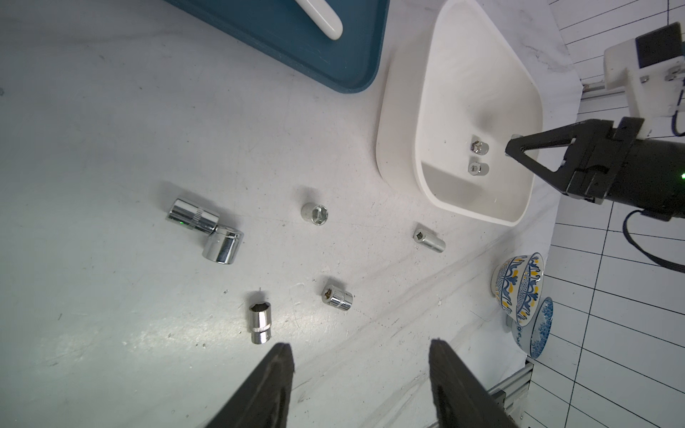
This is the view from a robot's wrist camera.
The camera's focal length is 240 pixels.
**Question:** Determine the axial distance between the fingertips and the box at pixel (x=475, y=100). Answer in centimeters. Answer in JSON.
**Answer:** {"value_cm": 28.3}

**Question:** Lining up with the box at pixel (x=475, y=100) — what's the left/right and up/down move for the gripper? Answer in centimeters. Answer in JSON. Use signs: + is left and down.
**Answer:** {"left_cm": -16.3, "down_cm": -7.0}

